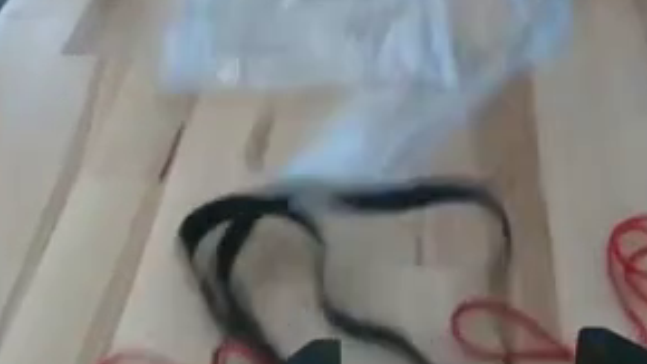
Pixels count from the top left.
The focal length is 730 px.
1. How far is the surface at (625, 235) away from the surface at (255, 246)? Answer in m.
0.164 m.
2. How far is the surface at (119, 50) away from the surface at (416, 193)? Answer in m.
0.203 m.
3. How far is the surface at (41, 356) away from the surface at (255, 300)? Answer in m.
0.086 m.
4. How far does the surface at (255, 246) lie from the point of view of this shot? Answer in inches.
12.7 in.
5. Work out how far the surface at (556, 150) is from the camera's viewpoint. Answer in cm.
35.2 cm.
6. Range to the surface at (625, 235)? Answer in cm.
31.1 cm.
